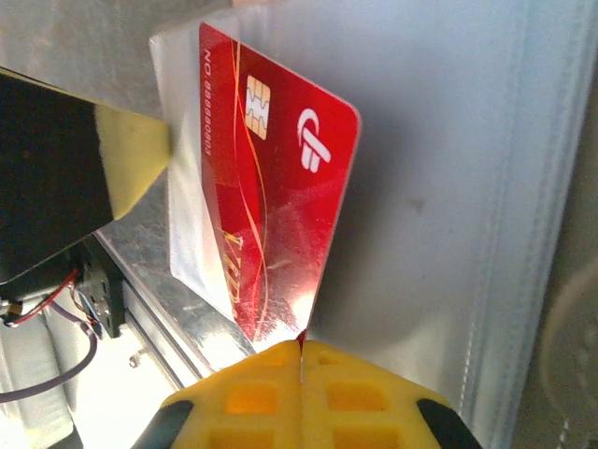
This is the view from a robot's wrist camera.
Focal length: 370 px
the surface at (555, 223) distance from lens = 2.5 inches
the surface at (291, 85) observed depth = 2.8 inches
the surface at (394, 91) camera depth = 3.2 inches
